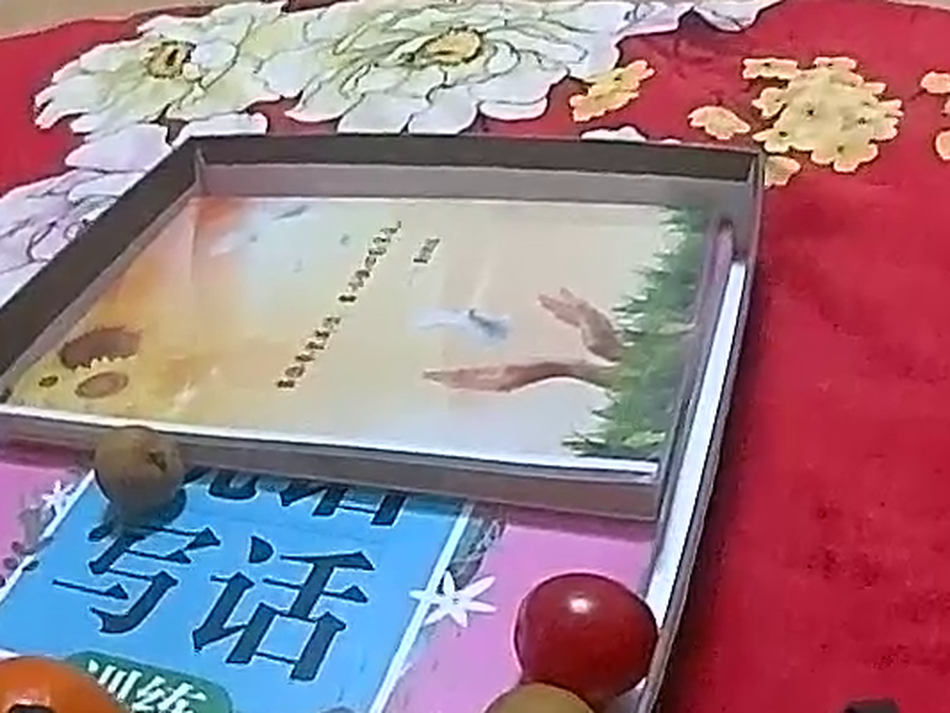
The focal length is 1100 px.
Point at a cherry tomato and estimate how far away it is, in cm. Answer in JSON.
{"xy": [585, 640], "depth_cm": 21.0}
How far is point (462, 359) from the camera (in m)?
0.31
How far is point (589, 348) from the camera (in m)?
0.31
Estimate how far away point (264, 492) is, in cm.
29.0
